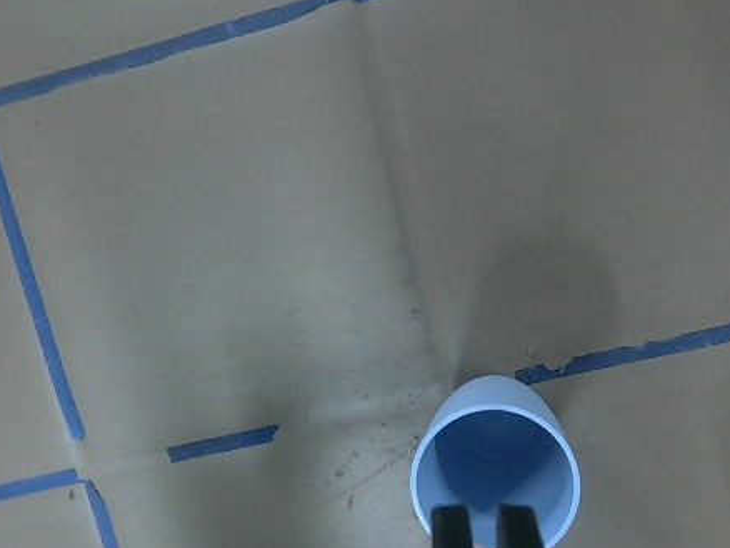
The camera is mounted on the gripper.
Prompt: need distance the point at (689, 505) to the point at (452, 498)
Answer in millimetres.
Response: 152

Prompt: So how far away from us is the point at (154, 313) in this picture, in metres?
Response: 0.485

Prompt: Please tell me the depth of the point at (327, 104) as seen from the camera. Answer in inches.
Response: 17.6

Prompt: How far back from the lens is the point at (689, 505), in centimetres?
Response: 44.2

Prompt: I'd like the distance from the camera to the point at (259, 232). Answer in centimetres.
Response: 46.6

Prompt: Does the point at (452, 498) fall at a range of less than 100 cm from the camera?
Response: yes

